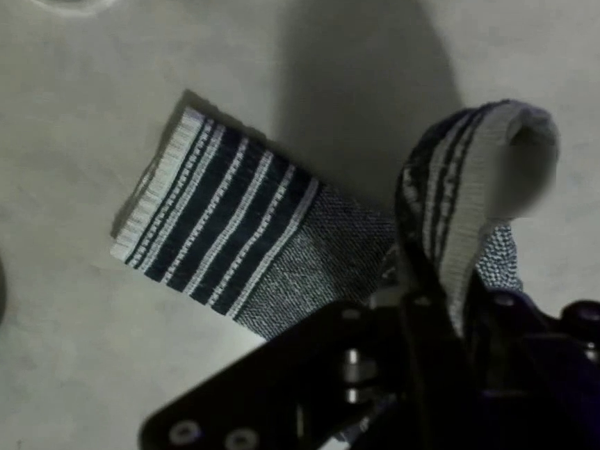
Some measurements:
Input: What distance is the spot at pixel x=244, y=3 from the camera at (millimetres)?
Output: 360 mm, roughly.
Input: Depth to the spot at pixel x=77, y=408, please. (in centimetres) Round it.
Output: Looks like 47 cm.
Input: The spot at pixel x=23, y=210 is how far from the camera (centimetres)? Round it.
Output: 41 cm, roughly.
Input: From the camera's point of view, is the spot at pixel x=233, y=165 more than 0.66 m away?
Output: no
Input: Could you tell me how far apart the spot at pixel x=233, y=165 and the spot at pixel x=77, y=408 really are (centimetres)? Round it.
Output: I'd say 26 cm.
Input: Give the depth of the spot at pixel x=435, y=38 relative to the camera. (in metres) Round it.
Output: Depth: 0.37 m.
